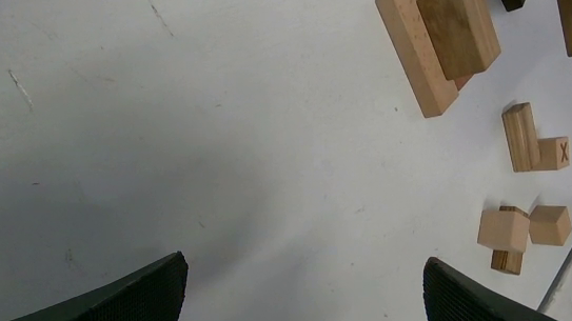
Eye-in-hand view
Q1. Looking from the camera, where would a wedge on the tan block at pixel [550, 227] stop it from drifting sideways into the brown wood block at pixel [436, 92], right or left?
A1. Left

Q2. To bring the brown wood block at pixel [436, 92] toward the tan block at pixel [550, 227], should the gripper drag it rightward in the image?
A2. Yes

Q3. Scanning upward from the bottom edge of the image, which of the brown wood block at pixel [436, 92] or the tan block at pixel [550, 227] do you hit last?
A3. The brown wood block

